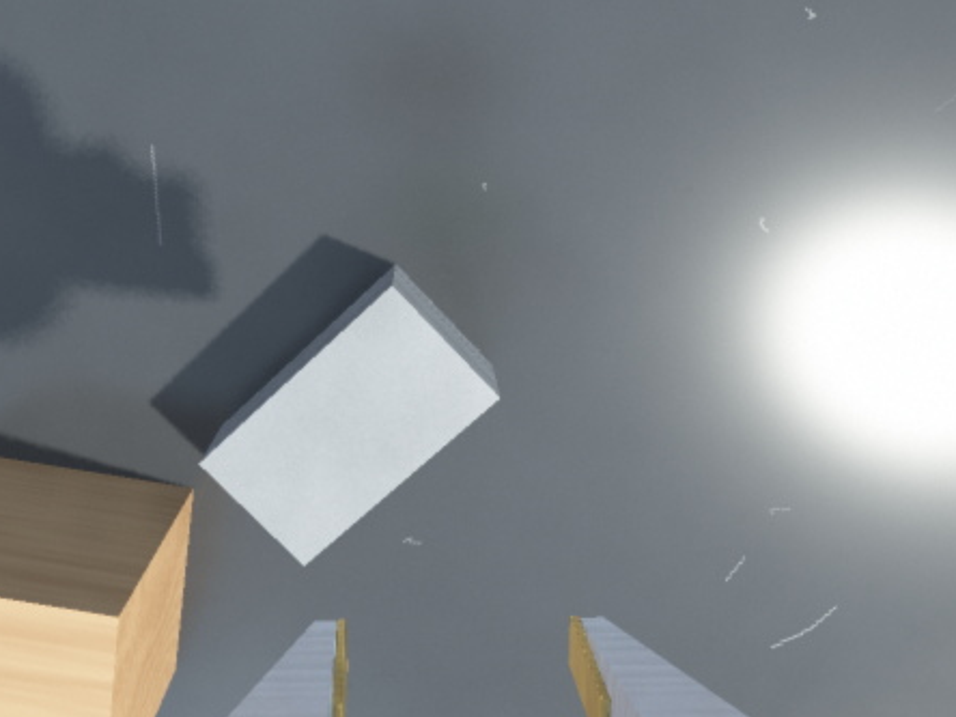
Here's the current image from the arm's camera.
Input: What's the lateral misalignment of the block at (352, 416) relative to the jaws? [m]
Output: For the block at (352, 416): 0.016 meters left.
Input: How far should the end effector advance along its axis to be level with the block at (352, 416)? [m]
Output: That'd be 0.081 meters.
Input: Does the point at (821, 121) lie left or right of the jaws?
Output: I'd say right.
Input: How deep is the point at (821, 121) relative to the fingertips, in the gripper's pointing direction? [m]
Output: Approx. 0.101 meters.
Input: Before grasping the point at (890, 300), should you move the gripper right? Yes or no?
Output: Yes.
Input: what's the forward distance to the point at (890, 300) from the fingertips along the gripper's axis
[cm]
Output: It's 10.0 centimeters.
